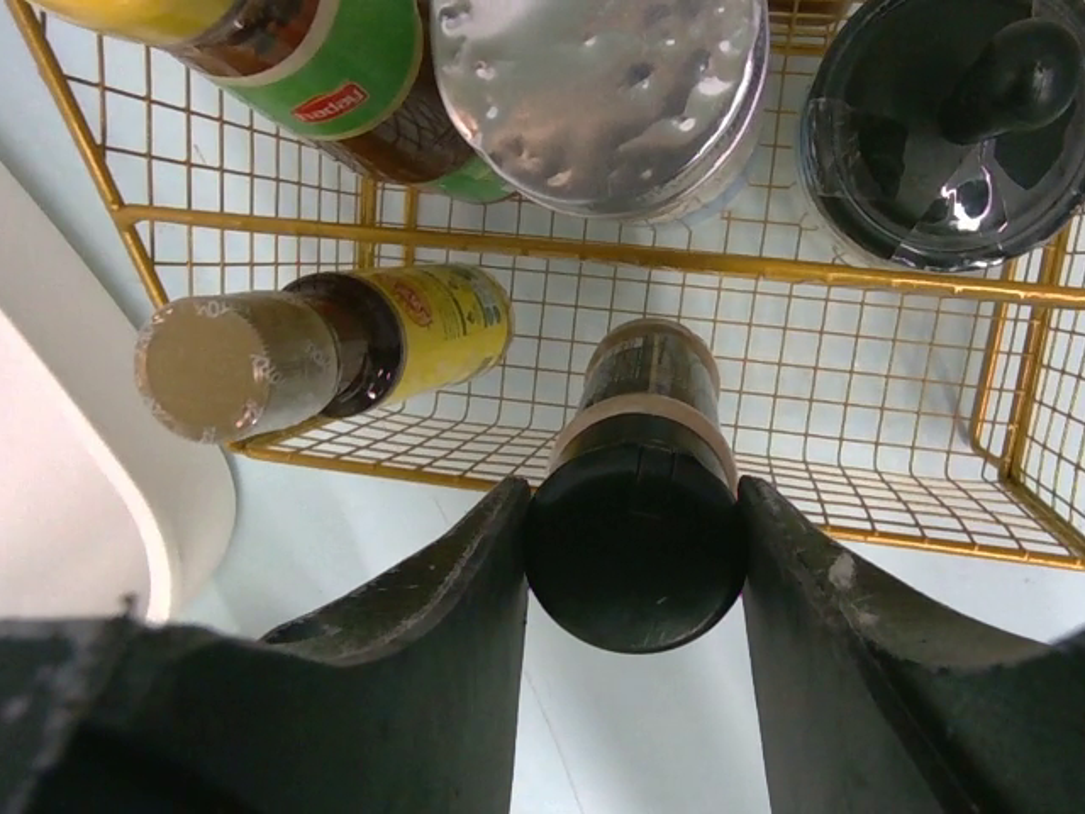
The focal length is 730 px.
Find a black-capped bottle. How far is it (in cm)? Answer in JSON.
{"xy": [634, 511], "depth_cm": 12.6}
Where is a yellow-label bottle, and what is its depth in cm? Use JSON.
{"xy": [339, 348], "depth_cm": 15.8}
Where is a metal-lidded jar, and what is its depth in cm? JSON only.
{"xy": [602, 87], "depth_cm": 12.0}
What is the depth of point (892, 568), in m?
0.321
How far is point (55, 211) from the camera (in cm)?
33.8
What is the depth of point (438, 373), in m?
0.211
